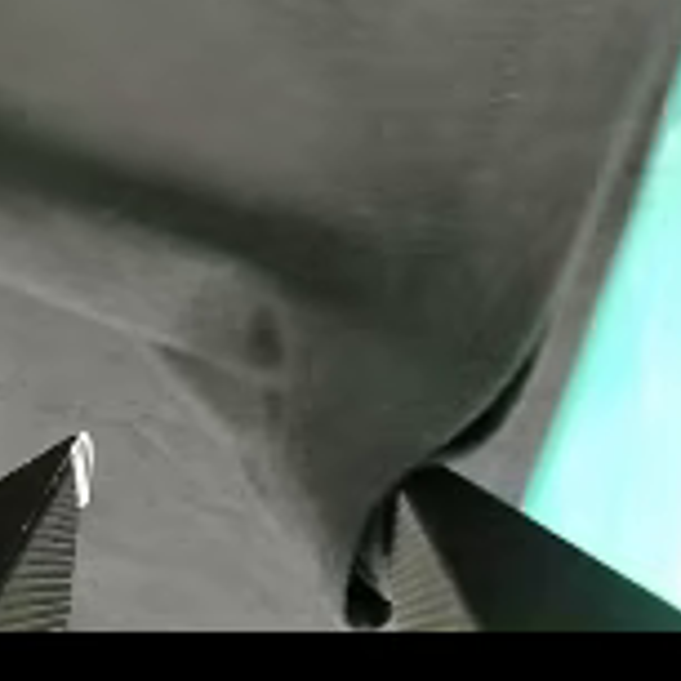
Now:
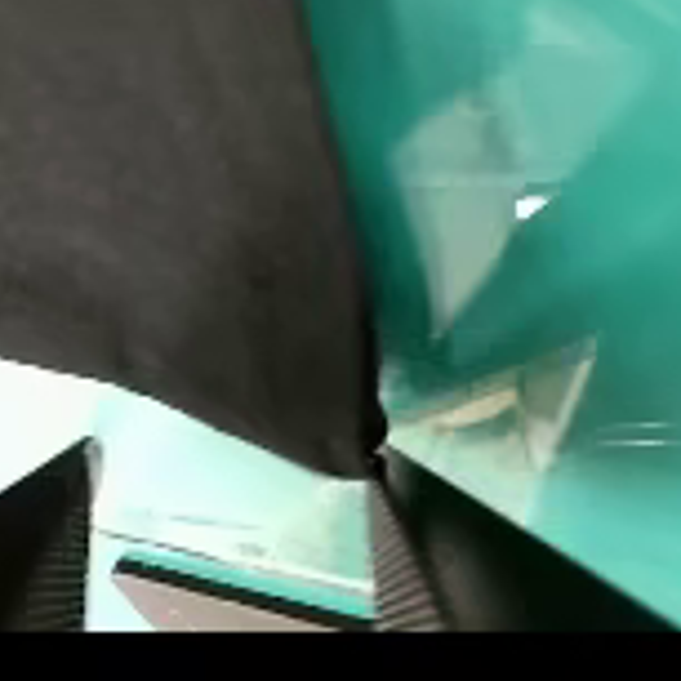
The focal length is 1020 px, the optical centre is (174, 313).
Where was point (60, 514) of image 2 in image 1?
on the gripper
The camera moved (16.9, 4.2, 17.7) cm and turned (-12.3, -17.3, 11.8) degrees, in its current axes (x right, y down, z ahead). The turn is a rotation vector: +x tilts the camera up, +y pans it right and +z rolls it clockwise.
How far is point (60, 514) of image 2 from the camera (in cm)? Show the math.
Match in image 1: it moves with the camera, so can't triangulate
Depth ≈ 13.5 cm
